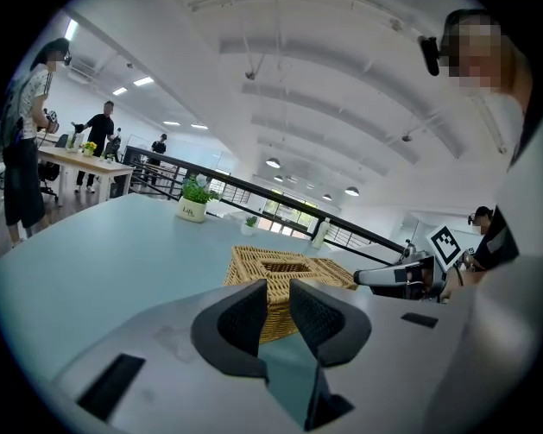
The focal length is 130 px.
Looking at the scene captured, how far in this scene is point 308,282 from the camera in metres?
0.099

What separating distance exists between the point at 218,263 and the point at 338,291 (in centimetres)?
28.9

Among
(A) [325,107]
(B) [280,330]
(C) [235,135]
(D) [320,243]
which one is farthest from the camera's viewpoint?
(C) [235,135]

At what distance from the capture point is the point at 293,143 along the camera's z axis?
4689mm

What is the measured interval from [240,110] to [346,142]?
3468mm

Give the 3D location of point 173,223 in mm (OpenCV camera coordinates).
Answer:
(-338, 22, 392)

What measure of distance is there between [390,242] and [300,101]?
3.669 meters

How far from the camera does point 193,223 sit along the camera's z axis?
18.09 inches

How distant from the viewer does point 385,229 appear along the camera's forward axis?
3515 mm

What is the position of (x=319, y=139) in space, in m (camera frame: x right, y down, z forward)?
(1.613, -2.621, 3.852)

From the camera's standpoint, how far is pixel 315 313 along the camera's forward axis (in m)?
0.078

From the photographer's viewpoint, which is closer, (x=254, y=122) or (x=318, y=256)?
(x=318, y=256)

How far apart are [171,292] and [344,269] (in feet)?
1.318

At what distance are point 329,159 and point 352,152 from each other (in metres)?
1.087

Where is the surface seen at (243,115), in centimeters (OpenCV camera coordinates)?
(-92.5, -332.1, 358.7)

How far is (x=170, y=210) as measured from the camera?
0.482 m

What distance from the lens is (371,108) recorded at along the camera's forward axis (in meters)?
1.930

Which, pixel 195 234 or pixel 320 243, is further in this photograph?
pixel 320 243

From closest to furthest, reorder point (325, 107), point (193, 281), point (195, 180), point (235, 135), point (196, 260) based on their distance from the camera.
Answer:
point (193, 281) → point (196, 260) → point (195, 180) → point (325, 107) → point (235, 135)

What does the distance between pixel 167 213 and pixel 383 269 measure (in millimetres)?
648

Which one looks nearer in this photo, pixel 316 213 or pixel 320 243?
pixel 320 243

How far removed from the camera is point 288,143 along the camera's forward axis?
4790 mm

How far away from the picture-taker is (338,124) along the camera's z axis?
9.497ft
